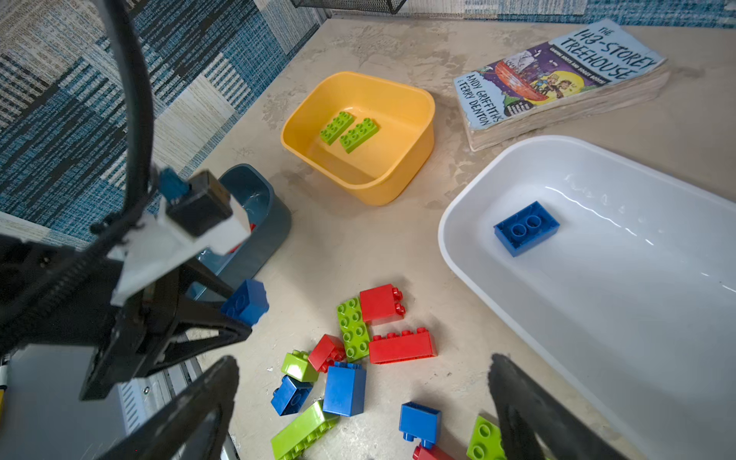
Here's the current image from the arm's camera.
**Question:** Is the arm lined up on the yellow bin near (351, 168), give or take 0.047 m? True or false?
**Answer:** true

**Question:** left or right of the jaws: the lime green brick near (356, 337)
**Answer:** left

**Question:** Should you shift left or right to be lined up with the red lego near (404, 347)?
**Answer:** right

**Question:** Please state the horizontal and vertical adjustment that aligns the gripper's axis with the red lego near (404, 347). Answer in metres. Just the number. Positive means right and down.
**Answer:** [0.040, 0.129]

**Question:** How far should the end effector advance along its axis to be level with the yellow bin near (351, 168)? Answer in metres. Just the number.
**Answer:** 0.372

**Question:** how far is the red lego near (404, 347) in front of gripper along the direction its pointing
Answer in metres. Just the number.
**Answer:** 0.121

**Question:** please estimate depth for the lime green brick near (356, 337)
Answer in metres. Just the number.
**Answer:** 0.304

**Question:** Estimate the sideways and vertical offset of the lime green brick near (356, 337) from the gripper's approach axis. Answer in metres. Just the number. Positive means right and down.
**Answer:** [-0.010, 0.155]

